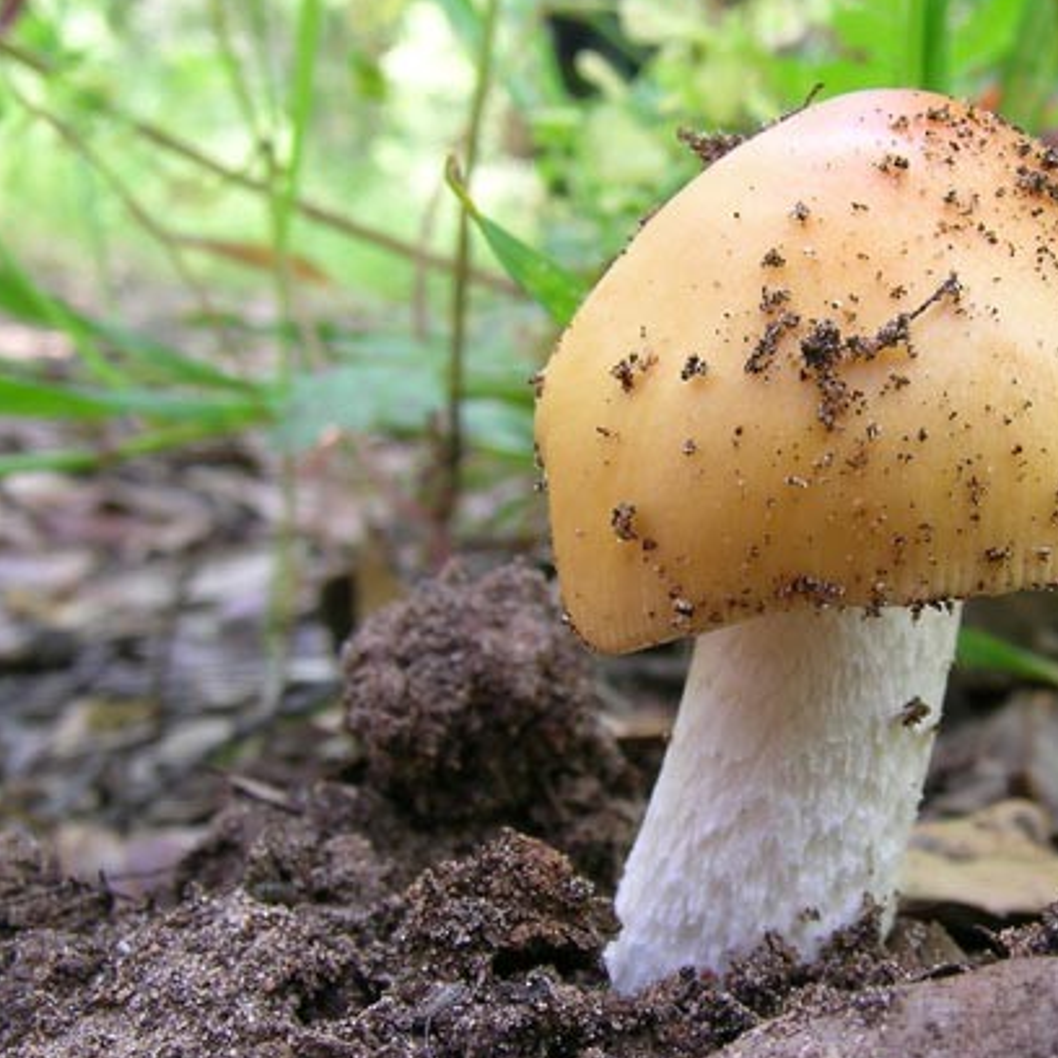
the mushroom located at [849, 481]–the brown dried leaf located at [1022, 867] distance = 8.6 cm.
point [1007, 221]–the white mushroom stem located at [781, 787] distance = 7.1 cm.
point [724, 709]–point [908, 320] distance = 5.9 cm.
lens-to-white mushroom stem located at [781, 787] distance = 23.0 cm.
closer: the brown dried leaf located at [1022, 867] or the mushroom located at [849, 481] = The mushroom.
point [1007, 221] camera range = 19.9 cm.
